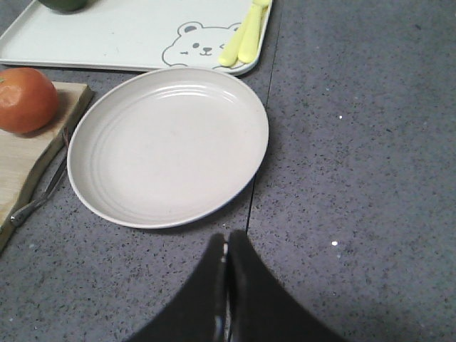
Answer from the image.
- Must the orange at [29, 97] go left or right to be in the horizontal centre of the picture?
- right
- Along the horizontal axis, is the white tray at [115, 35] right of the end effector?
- no
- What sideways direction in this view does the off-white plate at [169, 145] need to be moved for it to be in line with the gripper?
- right
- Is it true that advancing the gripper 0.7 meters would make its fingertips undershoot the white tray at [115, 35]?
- no
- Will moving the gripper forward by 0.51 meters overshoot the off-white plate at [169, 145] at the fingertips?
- yes
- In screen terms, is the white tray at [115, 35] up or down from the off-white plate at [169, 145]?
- up
